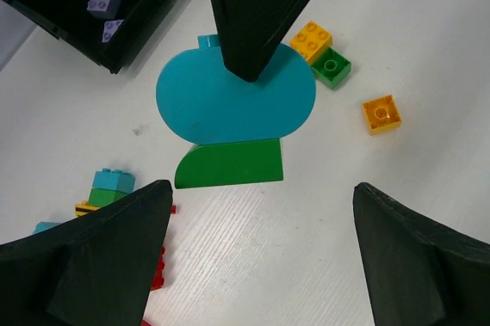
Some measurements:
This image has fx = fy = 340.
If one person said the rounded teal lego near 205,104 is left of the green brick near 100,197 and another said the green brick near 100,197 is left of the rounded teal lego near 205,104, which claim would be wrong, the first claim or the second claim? The first claim.
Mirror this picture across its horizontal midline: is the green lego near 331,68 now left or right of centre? Right.
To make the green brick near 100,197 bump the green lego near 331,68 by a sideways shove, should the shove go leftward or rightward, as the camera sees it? Rightward.
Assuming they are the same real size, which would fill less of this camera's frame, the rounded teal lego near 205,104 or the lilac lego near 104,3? The lilac lego.
